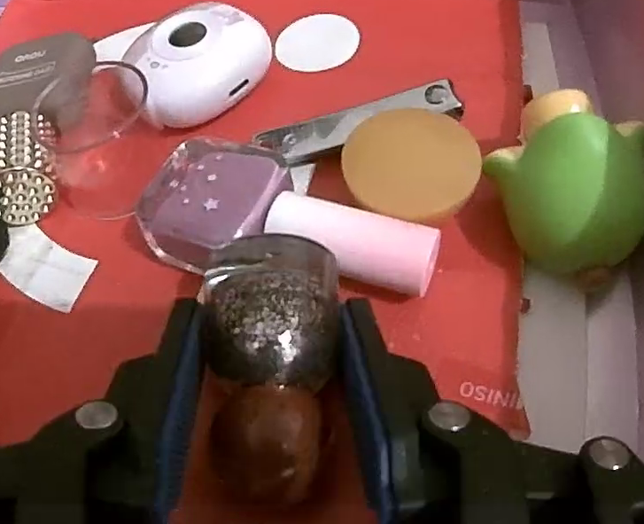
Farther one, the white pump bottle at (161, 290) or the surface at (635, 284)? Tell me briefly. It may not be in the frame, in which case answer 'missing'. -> missing
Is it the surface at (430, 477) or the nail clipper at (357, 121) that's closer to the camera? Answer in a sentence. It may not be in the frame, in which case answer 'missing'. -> Of the surface at (430, 477) and the nail clipper at (357, 121), the shallower in depth is the surface at (430, 477).
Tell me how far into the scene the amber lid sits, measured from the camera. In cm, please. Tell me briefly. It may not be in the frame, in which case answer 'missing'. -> The amber lid sits 13.8 cm from the camera.
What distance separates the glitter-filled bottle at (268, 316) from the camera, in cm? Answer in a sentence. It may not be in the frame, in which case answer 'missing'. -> From the viewpoint of this photo, the glitter-filled bottle at (268, 316) is 10.8 cm away.
